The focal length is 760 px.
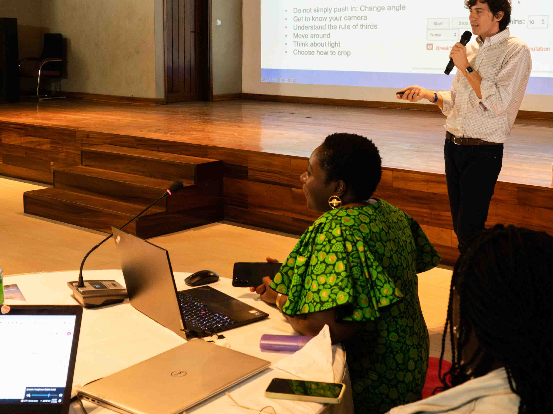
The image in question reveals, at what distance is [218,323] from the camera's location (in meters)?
1.85

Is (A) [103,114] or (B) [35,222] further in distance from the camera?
(A) [103,114]

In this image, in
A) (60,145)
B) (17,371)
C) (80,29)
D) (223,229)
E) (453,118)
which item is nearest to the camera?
(17,371)

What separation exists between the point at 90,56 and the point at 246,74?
6.80 feet

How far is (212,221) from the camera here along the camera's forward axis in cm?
553

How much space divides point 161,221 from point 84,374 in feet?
11.8

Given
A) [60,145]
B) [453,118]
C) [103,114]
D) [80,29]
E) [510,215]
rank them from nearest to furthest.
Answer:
[453,118] < [510,215] < [60,145] < [103,114] < [80,29]

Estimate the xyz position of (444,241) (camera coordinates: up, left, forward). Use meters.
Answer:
(-0.20, -0.99, 4.52)

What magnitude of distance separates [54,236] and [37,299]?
3.16 m

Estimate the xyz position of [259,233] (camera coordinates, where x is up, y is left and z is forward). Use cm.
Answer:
(-18, 12, 521)

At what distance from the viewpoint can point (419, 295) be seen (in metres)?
3.97

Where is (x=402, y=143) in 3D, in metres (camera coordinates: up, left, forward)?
(0.50, -0.99, 5.96)

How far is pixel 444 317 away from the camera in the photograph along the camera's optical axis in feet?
12.2

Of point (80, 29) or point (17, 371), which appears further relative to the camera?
point (80, 29)

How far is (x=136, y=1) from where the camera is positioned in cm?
923

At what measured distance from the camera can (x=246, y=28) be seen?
32.9ft

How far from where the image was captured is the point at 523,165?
4.95 m

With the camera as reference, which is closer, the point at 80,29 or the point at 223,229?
the point at 223,229

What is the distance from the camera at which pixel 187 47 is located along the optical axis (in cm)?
970

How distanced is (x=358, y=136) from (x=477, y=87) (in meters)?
1.69

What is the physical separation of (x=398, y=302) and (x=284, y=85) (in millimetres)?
8216

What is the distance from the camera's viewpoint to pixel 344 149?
6.21 feet

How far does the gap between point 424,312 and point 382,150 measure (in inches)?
79.9
